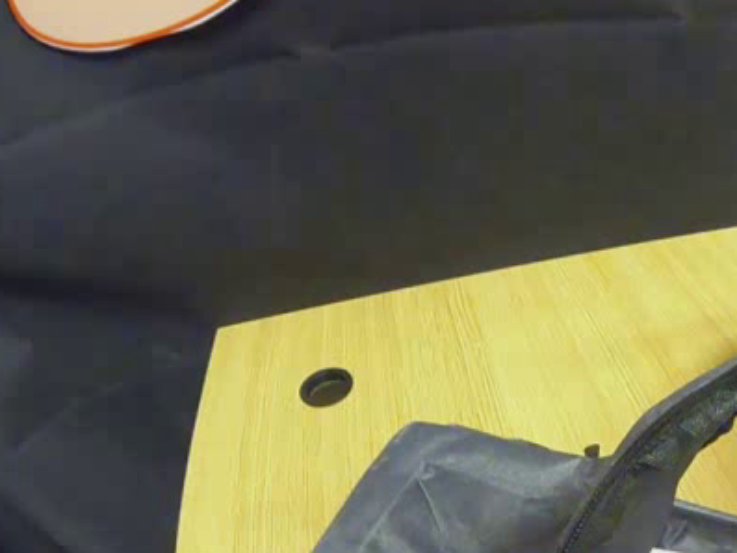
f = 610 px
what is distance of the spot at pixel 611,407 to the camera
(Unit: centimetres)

47.1

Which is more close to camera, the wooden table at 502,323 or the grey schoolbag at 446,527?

grey schoolbag

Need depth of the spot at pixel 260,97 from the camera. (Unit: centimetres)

49.9

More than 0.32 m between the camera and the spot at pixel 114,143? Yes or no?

Yes

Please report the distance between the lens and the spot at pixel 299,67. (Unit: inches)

19.1

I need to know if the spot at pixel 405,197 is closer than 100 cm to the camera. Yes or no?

Yes

